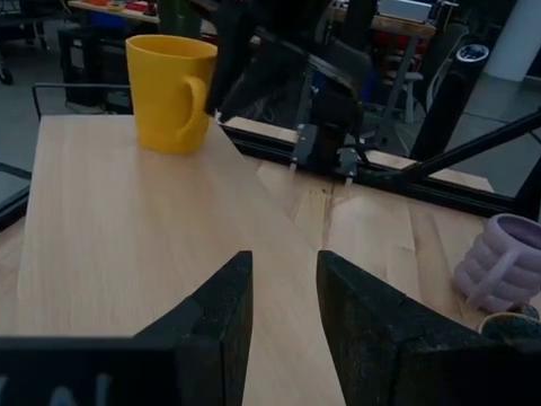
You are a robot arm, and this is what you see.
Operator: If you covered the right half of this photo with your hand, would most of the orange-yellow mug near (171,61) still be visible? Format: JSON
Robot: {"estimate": "yes"}
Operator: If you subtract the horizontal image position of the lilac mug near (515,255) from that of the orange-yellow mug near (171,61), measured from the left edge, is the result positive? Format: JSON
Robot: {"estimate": "no"}
